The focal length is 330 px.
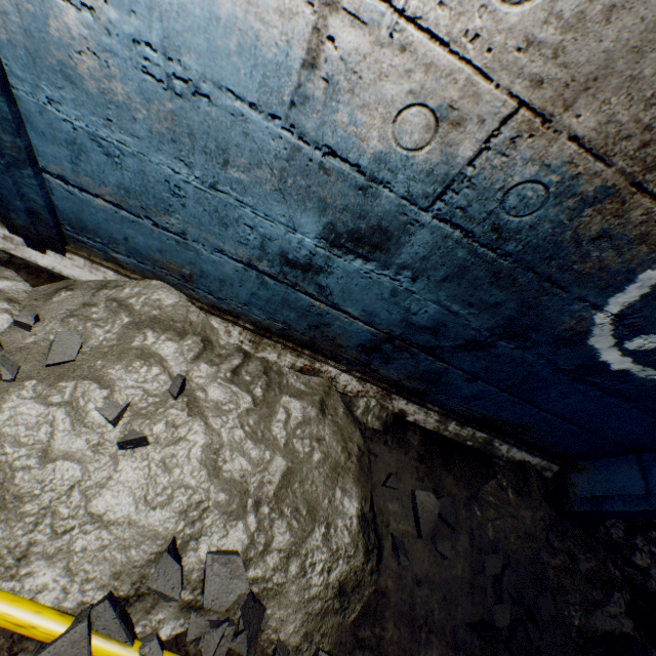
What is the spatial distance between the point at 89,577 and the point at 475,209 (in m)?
1.86

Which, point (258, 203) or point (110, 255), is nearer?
point (258, 203)

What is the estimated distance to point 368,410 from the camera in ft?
6.63

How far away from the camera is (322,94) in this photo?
83cm

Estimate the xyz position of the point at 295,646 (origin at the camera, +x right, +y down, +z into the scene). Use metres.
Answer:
(-0.14, 1.34, 1.38)

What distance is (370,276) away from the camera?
4.26 feet

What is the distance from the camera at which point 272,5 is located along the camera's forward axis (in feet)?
2.35

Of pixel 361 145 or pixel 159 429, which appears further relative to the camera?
pixel 159 429

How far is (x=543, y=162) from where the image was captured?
32.9 inches

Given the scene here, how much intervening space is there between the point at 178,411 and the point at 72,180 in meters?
1.03

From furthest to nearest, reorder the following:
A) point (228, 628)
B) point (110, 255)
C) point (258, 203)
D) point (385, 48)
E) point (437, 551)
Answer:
1. point (437, 551)
2. point (110, 255)
3. point (228, 628)
4. point (258, 203)
5. point (385, 48)

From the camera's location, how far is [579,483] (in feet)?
7.11

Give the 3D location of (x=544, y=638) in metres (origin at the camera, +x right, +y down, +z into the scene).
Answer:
(1.23, 1.76, 1.86)

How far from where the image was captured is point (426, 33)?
2.27 ft

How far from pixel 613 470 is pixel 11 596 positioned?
9.80ft

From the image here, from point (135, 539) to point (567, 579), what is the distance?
8.18ft

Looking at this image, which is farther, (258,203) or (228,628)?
(228,628)

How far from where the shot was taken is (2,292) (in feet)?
4.95

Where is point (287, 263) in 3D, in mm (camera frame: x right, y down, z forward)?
(-167, -265, 1356)

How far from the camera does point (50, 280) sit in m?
1.67

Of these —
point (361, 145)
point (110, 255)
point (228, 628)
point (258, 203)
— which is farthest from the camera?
point (110, 255)

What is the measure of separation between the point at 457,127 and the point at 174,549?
173 centimetres

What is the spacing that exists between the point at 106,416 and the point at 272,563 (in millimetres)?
958
